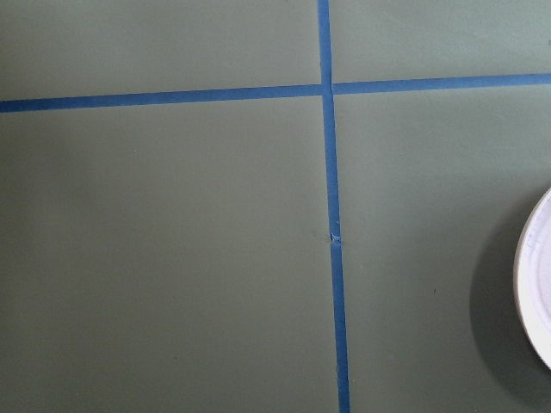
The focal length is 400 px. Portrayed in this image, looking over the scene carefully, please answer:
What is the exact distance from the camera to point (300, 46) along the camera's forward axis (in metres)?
0.358

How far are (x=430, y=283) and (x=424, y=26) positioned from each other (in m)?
0.234

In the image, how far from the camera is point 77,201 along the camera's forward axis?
356 millimetres

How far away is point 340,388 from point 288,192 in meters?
0.187

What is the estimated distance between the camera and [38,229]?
0.355 meters

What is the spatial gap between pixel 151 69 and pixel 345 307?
0.905ft

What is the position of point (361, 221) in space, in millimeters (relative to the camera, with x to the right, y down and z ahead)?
(78, 12, 365)

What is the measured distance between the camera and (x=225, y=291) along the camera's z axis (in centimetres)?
36.3

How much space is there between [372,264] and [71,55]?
0.326 m

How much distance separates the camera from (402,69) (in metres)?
0.362

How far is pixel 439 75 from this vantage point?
363 millimetres

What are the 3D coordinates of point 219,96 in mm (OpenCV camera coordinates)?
(-50, -100, 357)

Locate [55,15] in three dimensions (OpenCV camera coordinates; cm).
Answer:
(-19.4, -17.0, 35.0)

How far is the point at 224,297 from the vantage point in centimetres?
36.3

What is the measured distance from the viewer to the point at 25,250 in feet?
1.166

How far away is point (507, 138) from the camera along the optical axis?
0.367 m

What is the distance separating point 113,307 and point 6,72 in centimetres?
22.8

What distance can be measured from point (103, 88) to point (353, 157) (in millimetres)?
230
